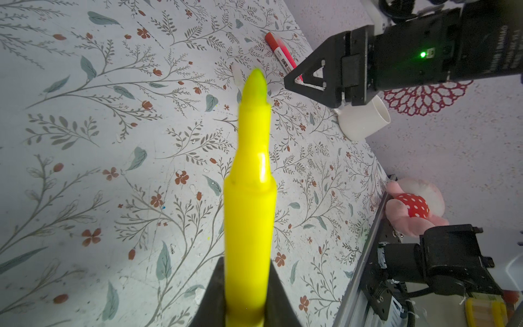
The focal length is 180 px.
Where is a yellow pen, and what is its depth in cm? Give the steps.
Position in the image: (248, 198)
Edges: (224, 197), (276, 197)
Span in pixels = 276 − 224 = 52 px
Actual span ≈ 1.5 cm
Depth = focal length × actual span / span in pixels = 180 × 1.5 / 52 = 5.2 cm
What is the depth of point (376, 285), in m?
0.331
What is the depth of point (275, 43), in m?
0.423
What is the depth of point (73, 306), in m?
0.141
